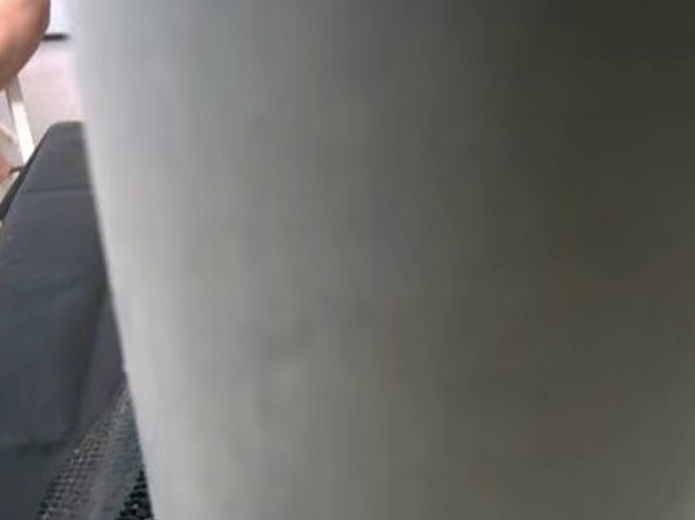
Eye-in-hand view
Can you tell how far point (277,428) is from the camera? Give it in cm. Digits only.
5.5
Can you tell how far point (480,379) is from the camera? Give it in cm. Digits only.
5.3
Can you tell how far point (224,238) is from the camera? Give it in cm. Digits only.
4.9
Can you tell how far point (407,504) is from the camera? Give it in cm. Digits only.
5.8
